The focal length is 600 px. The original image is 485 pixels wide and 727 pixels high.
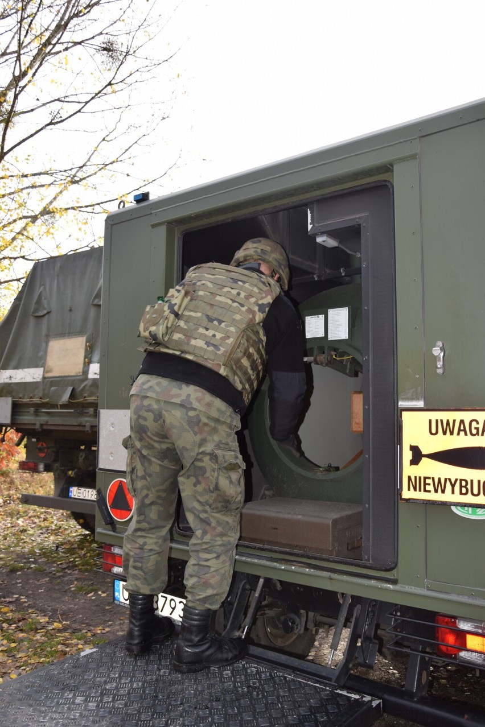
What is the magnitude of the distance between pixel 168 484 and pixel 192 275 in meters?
0.97

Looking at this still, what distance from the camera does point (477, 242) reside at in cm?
208

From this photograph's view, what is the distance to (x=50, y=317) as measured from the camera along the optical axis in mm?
5730

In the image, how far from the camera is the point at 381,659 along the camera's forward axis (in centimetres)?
385

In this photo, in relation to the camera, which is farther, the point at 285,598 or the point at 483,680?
the point at 483,680

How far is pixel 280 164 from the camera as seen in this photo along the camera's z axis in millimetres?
2691

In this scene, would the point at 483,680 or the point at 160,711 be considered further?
the point at 483,680

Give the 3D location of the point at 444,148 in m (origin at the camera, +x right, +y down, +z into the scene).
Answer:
(0.74, -0.79, 2.20)

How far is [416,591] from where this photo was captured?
7.01 feet

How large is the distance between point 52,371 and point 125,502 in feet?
9.05

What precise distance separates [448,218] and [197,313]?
3.58 ft

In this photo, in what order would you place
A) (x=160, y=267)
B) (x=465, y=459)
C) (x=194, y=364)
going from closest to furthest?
(x=465, y=459), (x=194, y=364), (x=160, y=267)

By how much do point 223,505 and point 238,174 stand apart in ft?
5.05

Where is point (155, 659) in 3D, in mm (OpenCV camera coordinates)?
(-382, 1294, 2609)

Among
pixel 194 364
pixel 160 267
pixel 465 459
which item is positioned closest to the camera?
pixel 465 459

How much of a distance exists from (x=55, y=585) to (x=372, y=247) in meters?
4.60

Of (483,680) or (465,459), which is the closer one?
(465,459)

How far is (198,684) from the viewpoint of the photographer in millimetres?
2361

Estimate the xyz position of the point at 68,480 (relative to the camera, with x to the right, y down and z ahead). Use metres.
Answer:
(-1.80, 1.21, 6.18)

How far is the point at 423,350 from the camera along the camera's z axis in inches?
86.4

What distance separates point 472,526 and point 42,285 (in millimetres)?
4914

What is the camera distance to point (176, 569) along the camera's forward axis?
10.1ft

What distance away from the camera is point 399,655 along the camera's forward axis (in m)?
3.53
